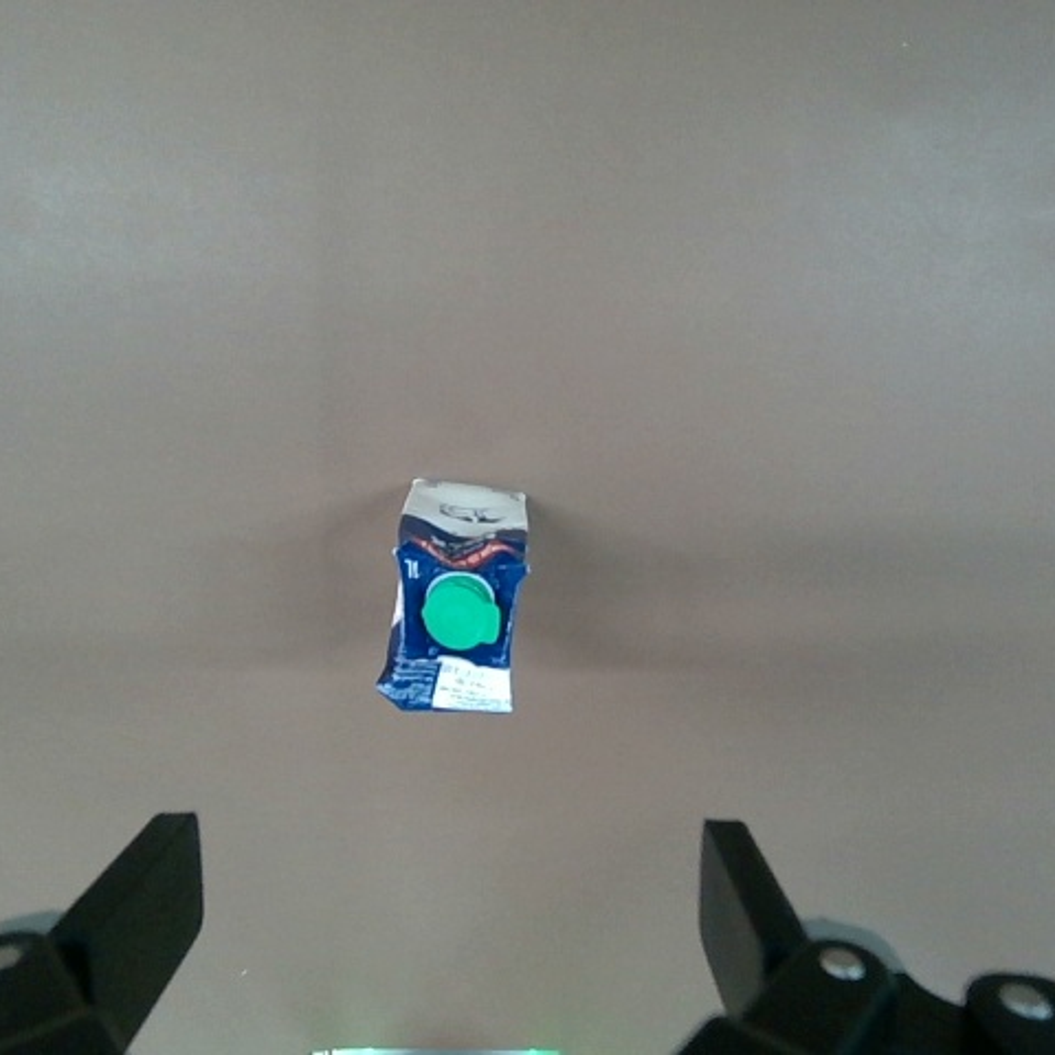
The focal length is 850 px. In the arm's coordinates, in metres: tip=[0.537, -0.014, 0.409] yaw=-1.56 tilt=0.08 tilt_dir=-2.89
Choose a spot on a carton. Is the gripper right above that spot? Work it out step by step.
Carton: at (456, 625)
Spot straight below the gripper: (477, 557)
Offset right in the picture ≈ -0.010 m
Offset up in the picture ≈ -0.024 m
Picture right, in the arm's axes = (cos(yaw), sin(yaw)) = (cos(-1.56), sin(-1.56)) = (0.011, -1.000)
Picture up, in the arm's axes = (-sin(yaw), cos(yaw)) = (1.000, 0.011)
Move = offset right × picture right + offset up × picture up = -0.010 × (0.011, -1.000) + (-0.024) × (1.000, 0.011) = (-0.024, 0.010) m
Goal = tip + move = (0.537, -0.014) + (-0.024, 0.010) = (0.513, -0.004) m
Length of the move = √((-0.024)² + 0.010²) = 0.026 m
Lined up (within 0.02 m)? 0.026 ≥ 0.02, so no
